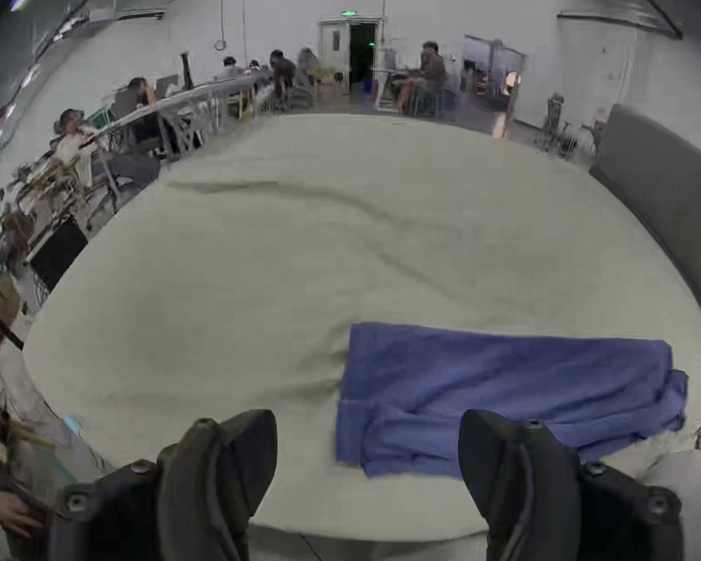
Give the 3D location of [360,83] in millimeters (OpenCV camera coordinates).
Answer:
(208, -5416, 5629)

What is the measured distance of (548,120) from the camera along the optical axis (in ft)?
10.265

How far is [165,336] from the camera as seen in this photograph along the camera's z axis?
0.279 m

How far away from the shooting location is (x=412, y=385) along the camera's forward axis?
0.803 ft

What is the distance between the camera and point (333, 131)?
88.2cm

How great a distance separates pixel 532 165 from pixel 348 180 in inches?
32.72

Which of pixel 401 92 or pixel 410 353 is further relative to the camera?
pixel 401 92

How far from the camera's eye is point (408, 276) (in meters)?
0.352

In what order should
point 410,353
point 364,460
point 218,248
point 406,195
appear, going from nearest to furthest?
point 364,460, point 410,353, point 218,248, point 406,195

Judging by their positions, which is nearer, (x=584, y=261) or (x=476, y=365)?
(x=476, y=365)

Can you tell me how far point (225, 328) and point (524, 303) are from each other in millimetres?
418

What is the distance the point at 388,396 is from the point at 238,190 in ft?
1.733

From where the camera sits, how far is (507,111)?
5289 mm

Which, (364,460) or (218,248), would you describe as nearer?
(364,460)

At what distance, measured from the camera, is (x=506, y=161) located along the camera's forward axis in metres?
0.774

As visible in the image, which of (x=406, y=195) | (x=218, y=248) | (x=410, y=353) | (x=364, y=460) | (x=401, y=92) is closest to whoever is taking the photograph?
(x=364, y=460)

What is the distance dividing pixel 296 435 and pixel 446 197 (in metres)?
0.520

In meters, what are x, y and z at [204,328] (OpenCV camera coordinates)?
(-0.189, 0.059, 0.290)

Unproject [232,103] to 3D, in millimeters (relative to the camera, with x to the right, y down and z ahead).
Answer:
(-2207, -3288, 3665)

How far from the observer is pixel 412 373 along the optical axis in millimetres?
254

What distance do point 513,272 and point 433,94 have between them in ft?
13.901

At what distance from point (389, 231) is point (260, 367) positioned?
29.1 centimetres

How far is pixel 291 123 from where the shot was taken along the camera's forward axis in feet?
3.312
